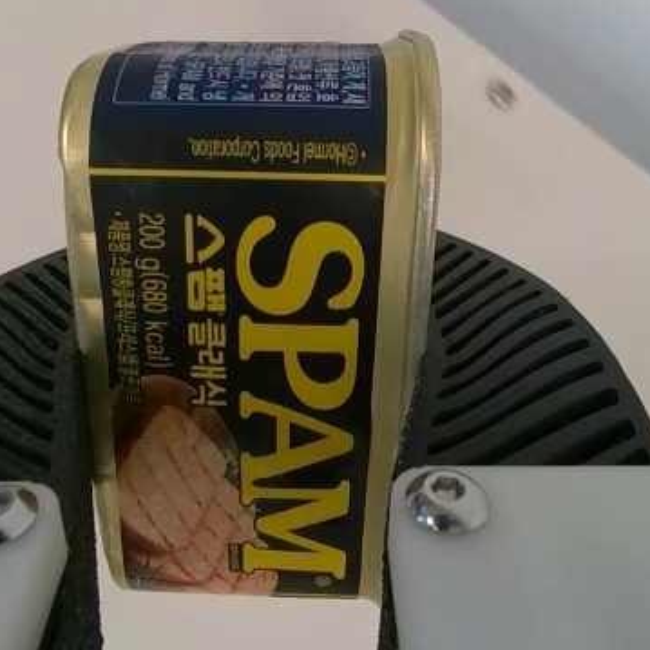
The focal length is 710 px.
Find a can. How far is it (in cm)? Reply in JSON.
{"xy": [252, 181], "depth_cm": 8.5}
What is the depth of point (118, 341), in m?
0.09
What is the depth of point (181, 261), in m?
0.09
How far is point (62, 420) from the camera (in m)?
0.08
